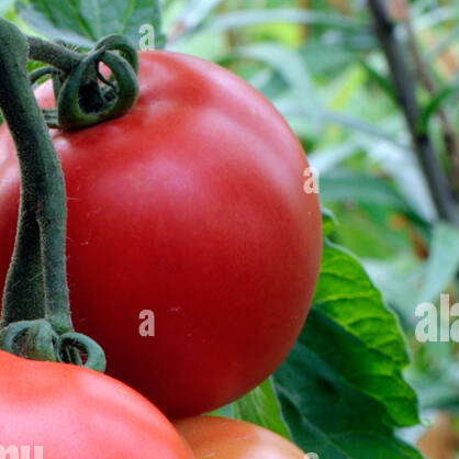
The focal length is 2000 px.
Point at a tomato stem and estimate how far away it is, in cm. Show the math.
Pixel: (38, 221)
Edges: (8, 22), (51, 358)
Span in pixels = sqrt((51 - 8)**2 + (358 - 22)**2) = 339 px
Real span ~ 5.9 cm
Distance = focal length * real span / span in pixels = 2000 * 5.9 / 339 = 34.8 cm
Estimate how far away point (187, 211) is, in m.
0.364
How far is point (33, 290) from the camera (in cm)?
35.5
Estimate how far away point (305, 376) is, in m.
0.470
